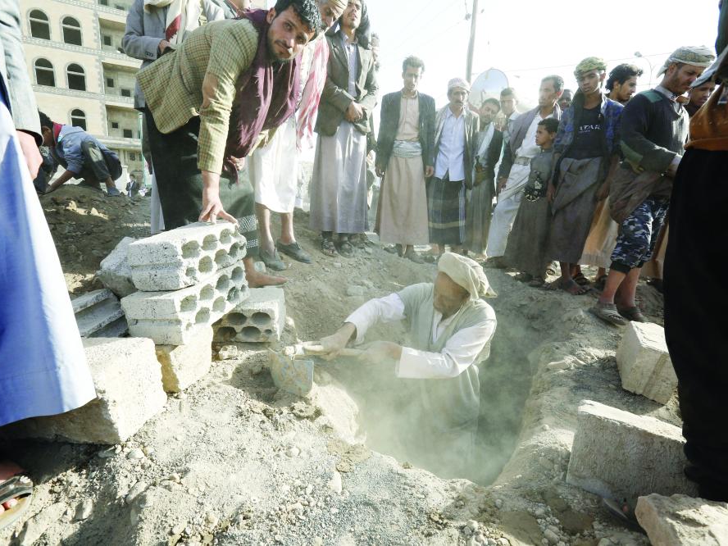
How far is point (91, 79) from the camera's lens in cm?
1939

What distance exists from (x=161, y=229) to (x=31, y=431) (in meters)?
1.54

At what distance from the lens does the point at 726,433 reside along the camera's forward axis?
1.31 meters

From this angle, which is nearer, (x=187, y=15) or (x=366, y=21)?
(x=187, y=15)

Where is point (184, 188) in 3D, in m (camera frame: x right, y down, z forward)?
(-0.99, -0.47, 2.25)

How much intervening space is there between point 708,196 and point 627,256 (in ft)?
6.96

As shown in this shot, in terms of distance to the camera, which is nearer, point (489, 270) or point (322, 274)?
point (322, 274)

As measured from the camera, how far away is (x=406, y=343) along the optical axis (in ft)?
11.1

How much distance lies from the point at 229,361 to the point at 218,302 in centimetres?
34

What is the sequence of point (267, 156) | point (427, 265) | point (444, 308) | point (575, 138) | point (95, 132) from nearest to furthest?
point (444, 308) < point (267, 156) < point (575, 138) < point (427, 265) < point (95, 132)

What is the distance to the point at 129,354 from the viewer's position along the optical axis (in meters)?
1.60

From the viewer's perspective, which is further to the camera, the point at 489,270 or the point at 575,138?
the point at 489,270

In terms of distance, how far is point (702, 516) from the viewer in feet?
3.98

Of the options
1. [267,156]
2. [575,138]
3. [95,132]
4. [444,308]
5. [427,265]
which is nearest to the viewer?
[444,308]

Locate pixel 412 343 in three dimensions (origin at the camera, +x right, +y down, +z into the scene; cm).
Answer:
(36, 51, 295)

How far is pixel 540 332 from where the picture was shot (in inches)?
145

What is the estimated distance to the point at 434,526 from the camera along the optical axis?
141cm

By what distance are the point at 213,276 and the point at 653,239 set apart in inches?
133

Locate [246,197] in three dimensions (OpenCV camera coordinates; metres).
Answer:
(-0.74, -0.48, 2.59)

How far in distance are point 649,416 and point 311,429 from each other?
1.97 m

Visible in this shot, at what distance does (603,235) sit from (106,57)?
23776 mm

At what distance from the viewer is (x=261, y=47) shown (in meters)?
2.00

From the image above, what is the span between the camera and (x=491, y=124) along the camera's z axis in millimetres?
4950
